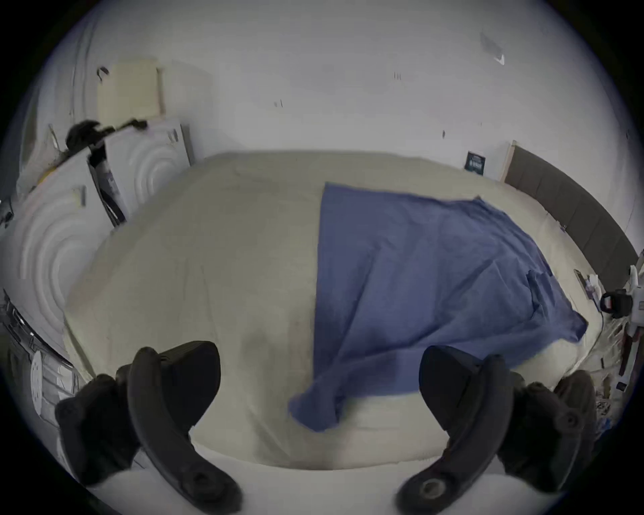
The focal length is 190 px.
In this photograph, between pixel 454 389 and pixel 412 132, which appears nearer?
pixel 454 389

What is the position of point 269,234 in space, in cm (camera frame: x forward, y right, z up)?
(34.4, -9.8, 4.5)

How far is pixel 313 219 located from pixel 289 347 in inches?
10.06

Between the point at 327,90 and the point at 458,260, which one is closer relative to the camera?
the point at 458,260

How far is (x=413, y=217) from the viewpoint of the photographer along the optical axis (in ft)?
1.232

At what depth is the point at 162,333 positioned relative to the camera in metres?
0.196

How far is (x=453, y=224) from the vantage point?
36.8 centimetres

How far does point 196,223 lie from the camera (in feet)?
1.251

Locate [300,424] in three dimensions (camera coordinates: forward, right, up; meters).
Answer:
(0.140, -0.022, -0.163)

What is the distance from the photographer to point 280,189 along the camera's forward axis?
0.483 m

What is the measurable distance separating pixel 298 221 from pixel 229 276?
172mm

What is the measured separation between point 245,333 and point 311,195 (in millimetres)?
353

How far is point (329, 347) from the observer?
20.1 centimetres

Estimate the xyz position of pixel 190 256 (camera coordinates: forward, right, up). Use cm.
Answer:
(30.4, -24.9, 0.3)

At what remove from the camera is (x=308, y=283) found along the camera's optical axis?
0.266m

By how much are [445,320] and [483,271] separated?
151 millimetres

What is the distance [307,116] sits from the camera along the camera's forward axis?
2.783ft

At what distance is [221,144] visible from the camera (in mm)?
946

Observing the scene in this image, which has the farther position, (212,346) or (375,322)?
(375,322)

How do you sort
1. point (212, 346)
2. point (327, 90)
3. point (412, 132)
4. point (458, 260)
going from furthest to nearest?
1. point (412, 132)
2. point (327, 90)
3. point (458, 260)
4. point (212, 346)

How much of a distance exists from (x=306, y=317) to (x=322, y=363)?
6.2 centimetres

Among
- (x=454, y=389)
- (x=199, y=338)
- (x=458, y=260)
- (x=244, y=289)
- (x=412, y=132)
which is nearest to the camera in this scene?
(x=454, y=389)

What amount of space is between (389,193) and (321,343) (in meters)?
0.401
